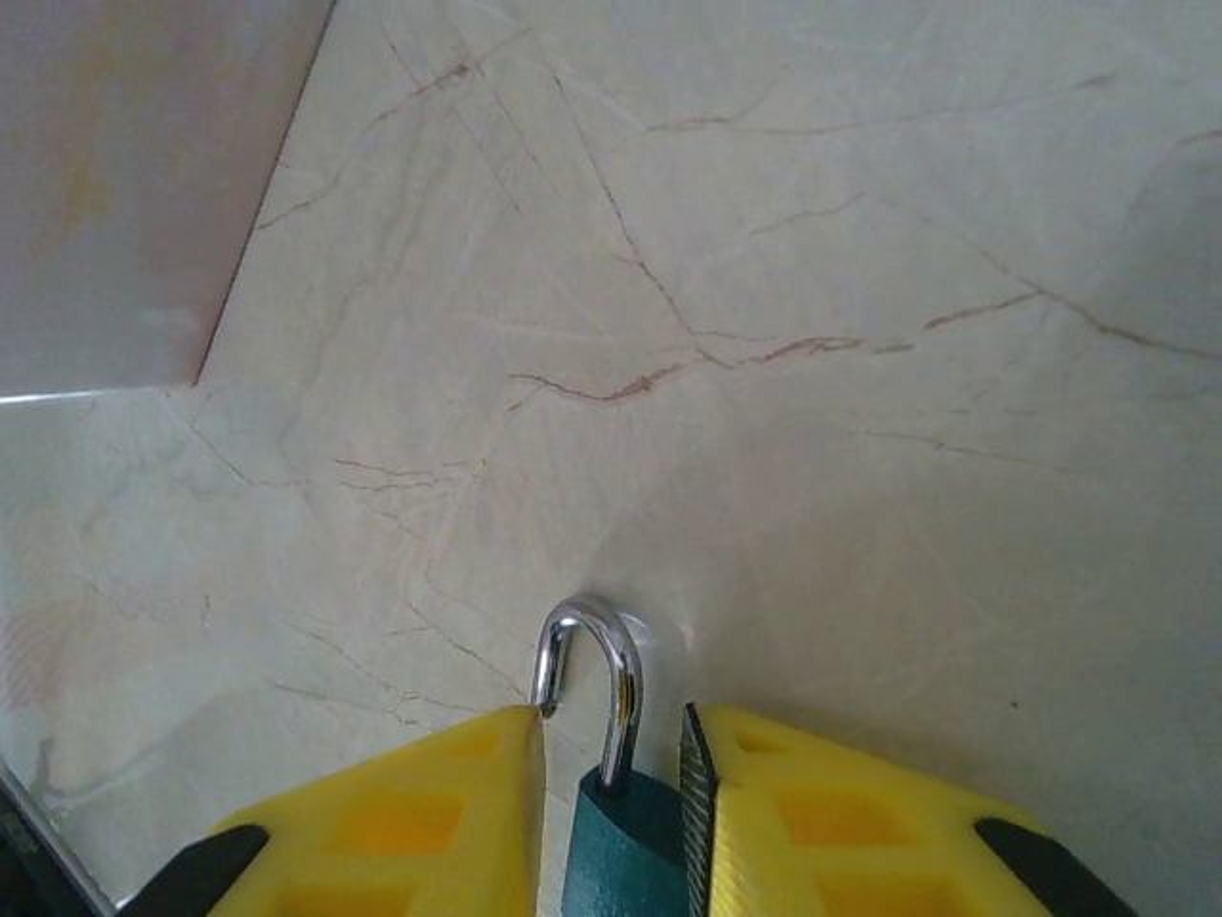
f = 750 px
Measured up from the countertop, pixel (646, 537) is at 0.000m.
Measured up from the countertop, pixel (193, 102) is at 0.017m.
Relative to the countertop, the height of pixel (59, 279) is 0.032m.
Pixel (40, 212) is 0.036m above the countertop.
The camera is 0.079m above the countertop.
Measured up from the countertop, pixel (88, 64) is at 0.033m.
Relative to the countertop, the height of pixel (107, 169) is 0.028m.
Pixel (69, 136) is 0.034m above the countertop.
